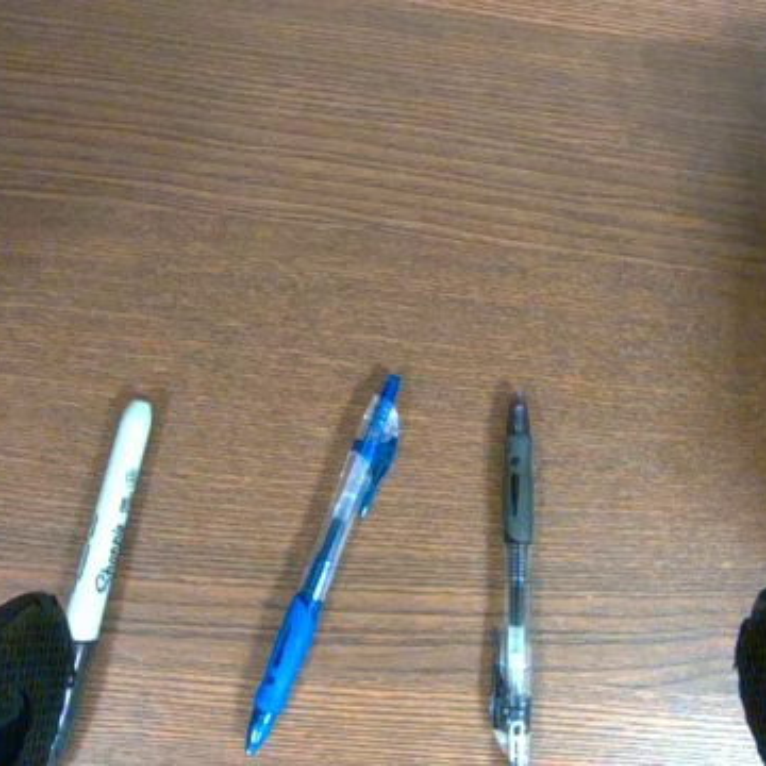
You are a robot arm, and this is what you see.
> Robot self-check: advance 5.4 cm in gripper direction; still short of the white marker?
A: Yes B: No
A: Yes
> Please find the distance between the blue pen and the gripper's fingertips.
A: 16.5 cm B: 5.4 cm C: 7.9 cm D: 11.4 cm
A: 16.5 cm
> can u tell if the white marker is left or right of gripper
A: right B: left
B: left
